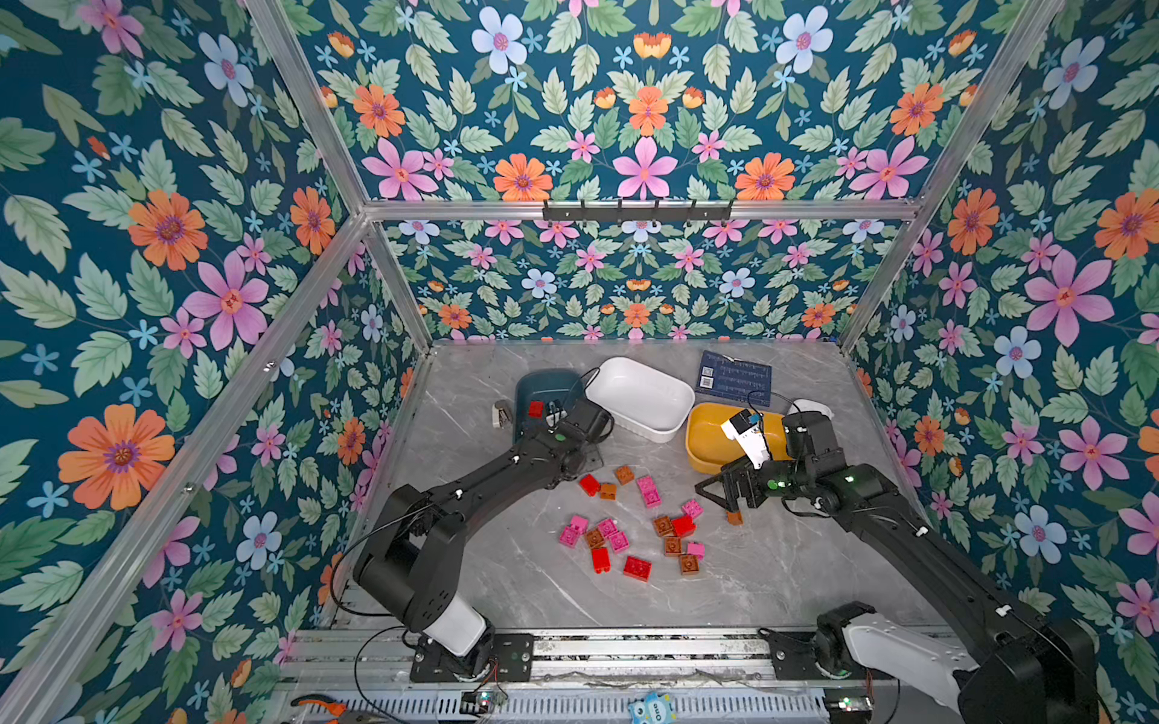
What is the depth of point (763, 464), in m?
0.703
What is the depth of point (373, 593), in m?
0.454
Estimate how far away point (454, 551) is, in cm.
44.8
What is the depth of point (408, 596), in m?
0.441
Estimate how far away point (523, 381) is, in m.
1.061
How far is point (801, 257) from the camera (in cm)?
105.9
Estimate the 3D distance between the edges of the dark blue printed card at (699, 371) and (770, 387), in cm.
18.1
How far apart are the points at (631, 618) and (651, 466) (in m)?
0.308
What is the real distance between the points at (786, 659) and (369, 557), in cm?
67.5
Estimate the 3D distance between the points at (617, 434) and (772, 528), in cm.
38.5
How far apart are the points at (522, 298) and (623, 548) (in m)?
0.665
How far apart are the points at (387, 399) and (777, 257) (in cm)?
100.8
